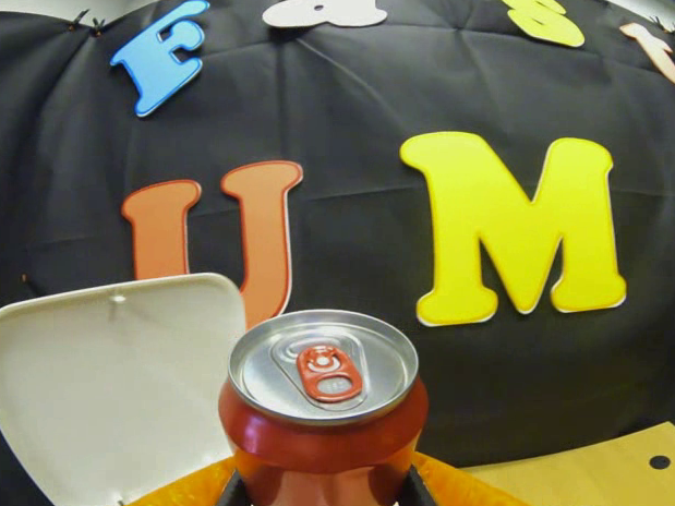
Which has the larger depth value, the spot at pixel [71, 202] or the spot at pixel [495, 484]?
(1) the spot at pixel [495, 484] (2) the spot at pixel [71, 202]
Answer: (2) the spot at pixel [71, 202]
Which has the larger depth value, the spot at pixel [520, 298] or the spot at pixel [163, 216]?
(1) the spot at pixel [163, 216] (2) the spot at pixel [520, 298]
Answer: (1) the spot at pixel [163, 216]
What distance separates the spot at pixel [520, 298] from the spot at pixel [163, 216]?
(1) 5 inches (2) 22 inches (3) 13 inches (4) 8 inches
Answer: (2) 22 inches
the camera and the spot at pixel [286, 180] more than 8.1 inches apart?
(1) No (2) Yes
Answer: (2) Yes
